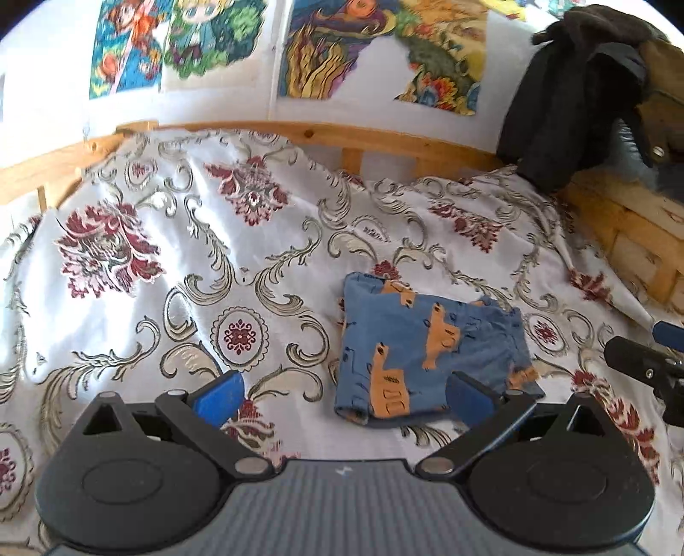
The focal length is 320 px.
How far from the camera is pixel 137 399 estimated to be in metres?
0.23

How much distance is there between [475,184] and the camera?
66.0cm

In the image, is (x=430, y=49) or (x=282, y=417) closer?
(x=282, y=417)

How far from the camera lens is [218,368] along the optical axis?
0.904 feet

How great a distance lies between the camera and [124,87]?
1.846 feet

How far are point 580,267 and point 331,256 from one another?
45.2 centimetres

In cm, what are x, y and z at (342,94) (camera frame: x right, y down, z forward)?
(-1.2, -51.0, 69.0)

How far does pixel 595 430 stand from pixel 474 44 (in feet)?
3.21

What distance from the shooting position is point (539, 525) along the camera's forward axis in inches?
1.43

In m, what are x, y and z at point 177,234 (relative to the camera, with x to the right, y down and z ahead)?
(-0.235, -0.085, 0.388)

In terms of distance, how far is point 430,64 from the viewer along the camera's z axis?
2.178 feet

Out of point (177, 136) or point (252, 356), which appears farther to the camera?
point (177, 136)

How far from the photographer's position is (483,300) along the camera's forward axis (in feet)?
1.50

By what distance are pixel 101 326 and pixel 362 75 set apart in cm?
78.2

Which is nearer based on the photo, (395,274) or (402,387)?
(402,387)

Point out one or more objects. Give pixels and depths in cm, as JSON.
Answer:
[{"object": "white bedspread", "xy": [179, 239], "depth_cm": 38.7}]

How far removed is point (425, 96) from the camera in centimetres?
71.3

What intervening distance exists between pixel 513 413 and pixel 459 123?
35.14 inches
